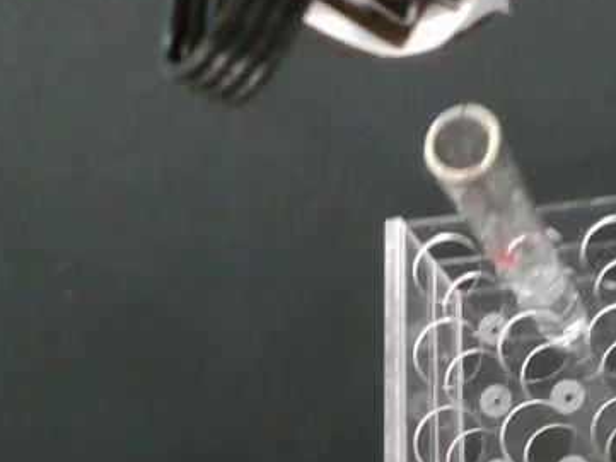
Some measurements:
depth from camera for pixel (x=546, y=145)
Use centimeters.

36.7 cm

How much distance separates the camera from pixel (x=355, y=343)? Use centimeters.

36.9 cm

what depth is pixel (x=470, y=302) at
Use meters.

0.354 m

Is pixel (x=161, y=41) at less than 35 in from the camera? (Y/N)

Y

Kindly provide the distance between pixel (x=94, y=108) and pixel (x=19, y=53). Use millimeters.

50 mm

